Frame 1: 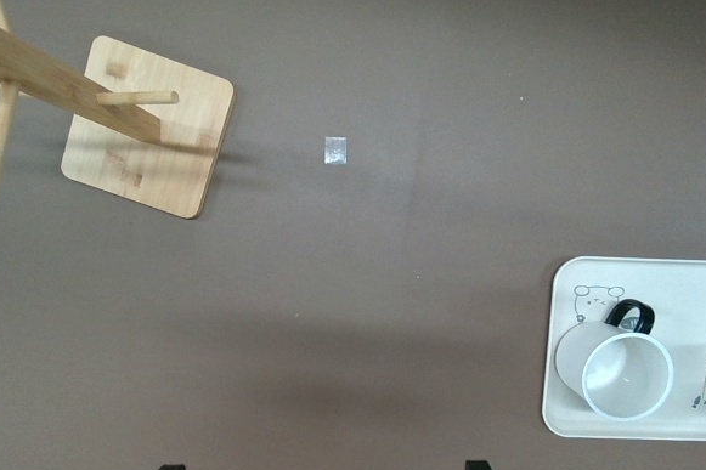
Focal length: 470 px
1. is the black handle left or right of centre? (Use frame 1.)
Right.
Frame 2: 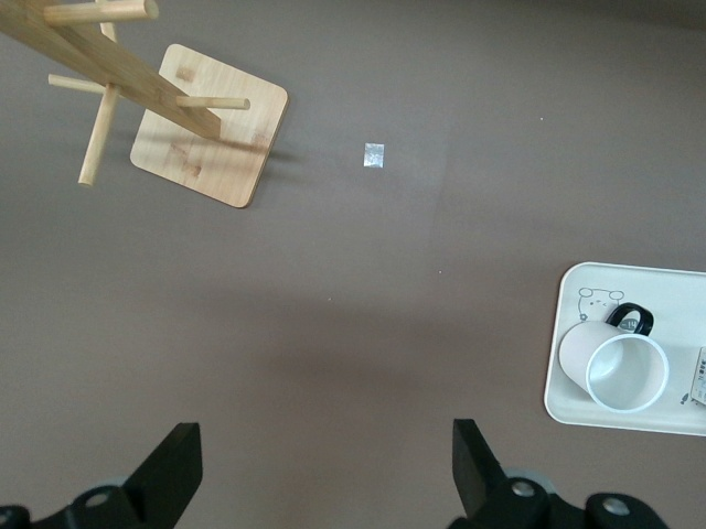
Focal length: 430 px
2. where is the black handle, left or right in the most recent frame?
Right.
